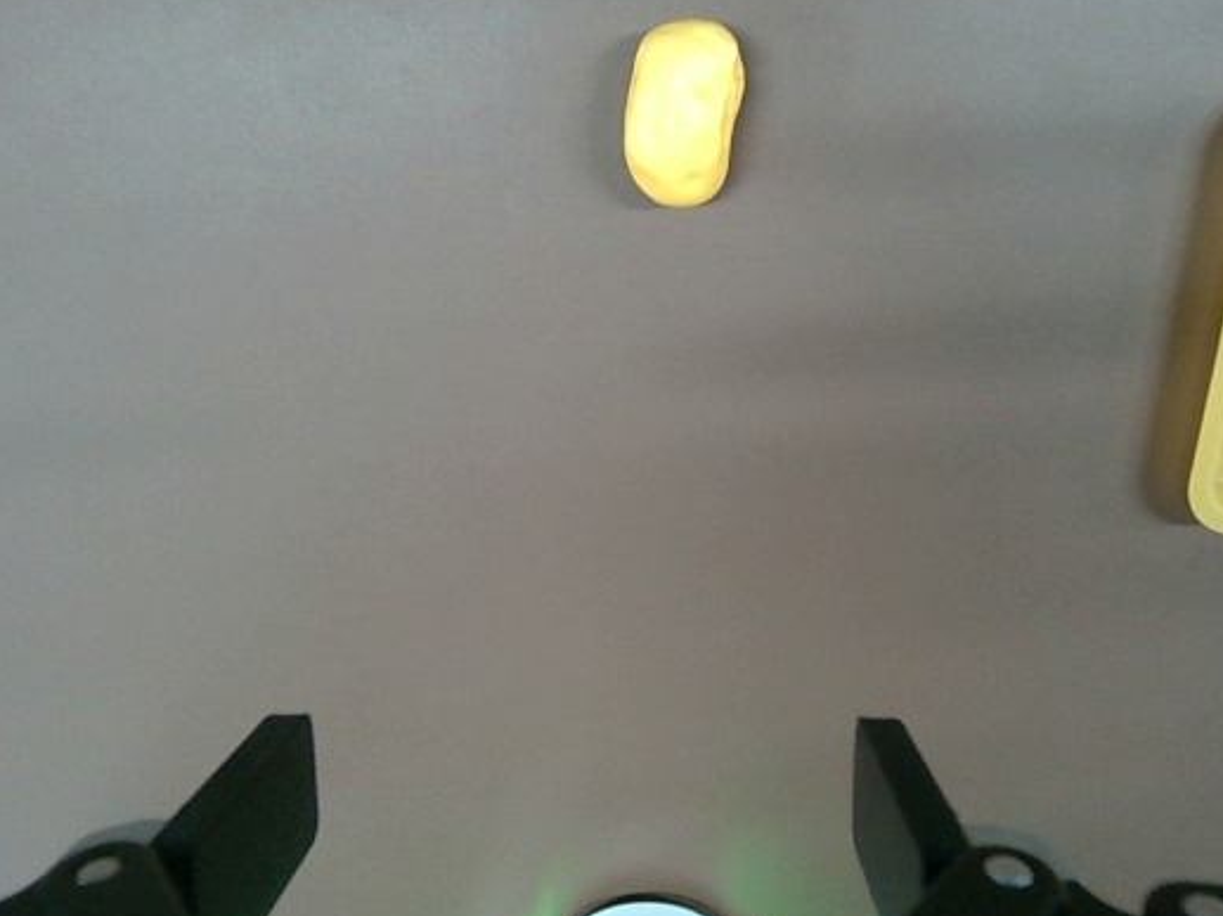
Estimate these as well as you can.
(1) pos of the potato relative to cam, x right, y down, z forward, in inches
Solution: (0.8, -6.0, 17.4)
